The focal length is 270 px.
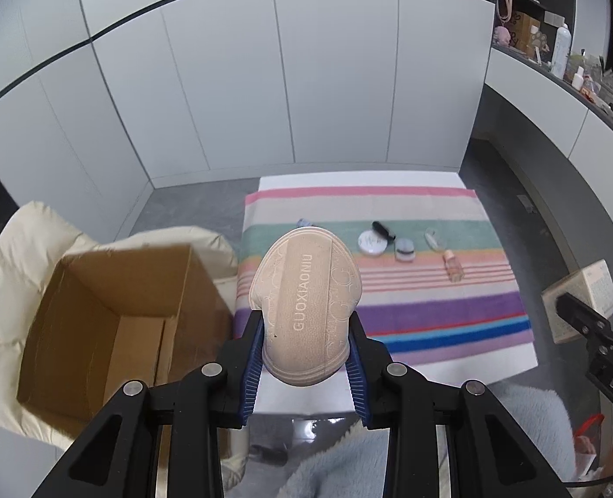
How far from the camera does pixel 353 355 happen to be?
0.10m

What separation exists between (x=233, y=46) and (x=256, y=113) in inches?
13.38

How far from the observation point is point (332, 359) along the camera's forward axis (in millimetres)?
98

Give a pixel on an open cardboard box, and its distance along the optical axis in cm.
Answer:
[116, 306], 44.4 cm

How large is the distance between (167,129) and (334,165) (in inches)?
34.70

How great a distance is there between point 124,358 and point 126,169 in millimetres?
1152

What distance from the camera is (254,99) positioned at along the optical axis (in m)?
1.03

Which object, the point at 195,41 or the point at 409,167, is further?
the point at 409,167

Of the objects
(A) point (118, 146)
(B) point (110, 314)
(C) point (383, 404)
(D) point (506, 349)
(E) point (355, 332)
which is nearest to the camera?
(C) point (383, 404)

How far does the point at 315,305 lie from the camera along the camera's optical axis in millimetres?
104

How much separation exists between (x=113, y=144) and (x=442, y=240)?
1457mm

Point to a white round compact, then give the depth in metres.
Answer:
[372,242], 0.499 metres

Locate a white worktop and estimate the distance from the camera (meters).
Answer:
[390, 182], 0.627 meters

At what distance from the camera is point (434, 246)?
1.615 feet

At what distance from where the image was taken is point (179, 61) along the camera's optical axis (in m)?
0.85

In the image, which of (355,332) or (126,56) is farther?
(126,56)

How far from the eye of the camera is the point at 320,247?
0.12 meters

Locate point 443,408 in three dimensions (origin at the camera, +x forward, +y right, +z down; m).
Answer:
(0.062, 0.041, 0.048)

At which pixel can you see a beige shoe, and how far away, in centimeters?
(304, 287), 10.9 centimeters

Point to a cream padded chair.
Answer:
(1, 271)

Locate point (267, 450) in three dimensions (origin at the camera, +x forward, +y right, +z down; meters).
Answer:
(0.552, -0.100, 0.529)

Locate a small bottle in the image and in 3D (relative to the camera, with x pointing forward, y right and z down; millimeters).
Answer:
[453, 265], at (470, 288, 32)

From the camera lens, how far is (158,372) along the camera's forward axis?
1.342 ft
